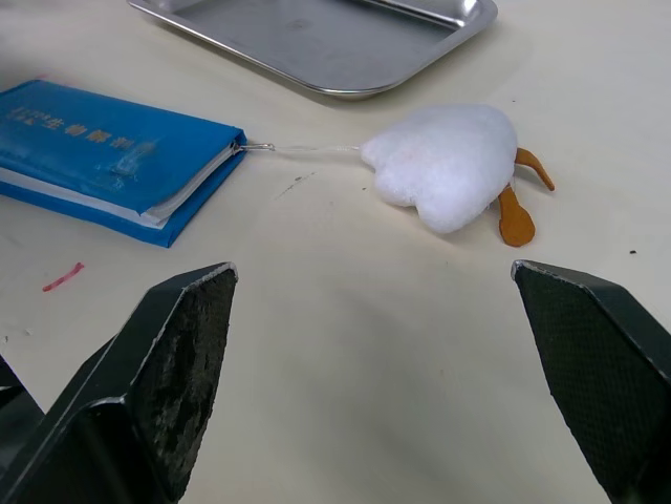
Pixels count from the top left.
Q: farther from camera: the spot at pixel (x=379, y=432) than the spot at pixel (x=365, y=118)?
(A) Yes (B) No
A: (B)
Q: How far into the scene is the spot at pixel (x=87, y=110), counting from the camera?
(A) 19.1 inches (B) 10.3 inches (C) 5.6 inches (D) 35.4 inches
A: (B)
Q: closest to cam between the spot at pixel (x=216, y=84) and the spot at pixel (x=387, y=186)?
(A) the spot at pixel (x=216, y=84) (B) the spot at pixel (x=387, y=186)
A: (B)
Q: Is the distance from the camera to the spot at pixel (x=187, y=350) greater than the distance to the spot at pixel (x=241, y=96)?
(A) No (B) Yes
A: (A)
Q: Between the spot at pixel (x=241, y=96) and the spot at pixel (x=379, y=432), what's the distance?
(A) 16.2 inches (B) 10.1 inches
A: (B)
